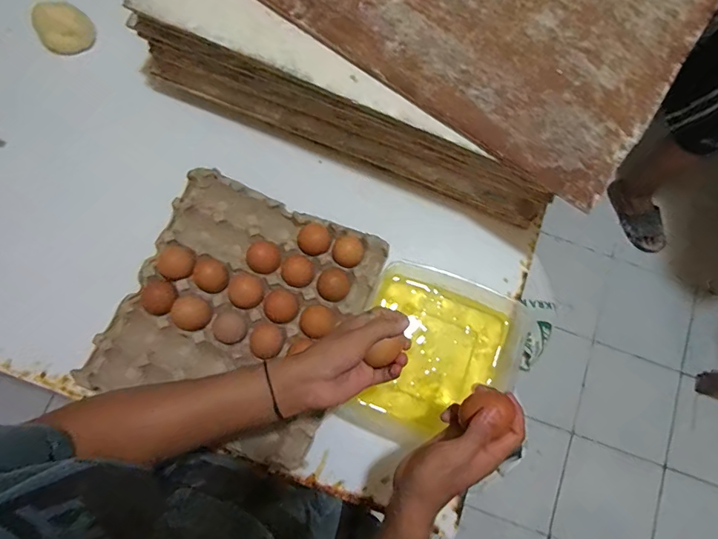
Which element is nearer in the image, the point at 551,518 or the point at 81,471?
the point at 81,471

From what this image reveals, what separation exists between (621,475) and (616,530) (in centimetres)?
14.9

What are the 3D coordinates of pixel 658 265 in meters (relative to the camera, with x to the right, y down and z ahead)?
(1.010, -0.014, 1.433)

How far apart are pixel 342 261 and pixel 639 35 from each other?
0.47 metres

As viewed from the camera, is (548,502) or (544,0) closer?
(544,0)

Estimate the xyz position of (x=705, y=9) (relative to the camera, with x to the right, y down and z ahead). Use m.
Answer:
(0.446, -0.335, 0.544)

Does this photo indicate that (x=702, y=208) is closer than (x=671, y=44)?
No

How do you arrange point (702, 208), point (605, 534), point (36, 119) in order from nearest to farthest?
point (36, 119), point (605, 534), point (702, 208)

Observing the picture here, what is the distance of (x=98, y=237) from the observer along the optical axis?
1002mm

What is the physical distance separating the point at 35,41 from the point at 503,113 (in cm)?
70.2

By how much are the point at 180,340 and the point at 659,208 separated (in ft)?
4.97

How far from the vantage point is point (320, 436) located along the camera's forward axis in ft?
1.93

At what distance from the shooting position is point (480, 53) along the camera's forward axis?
52.1cm

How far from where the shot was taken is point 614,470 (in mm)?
1267

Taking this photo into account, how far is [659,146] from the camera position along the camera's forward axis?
141.1 cm

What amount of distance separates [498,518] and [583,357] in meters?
0.56

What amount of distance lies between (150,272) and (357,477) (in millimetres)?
377

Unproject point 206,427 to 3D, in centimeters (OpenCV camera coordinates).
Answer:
(-13.4, 13.9, 39.9)

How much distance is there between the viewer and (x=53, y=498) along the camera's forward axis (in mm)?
263

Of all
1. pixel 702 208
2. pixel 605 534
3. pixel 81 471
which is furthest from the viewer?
pixel 702 208

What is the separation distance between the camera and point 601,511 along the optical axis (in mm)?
1247

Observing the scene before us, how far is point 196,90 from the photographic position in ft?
2.18

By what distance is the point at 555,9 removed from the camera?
0.54 m
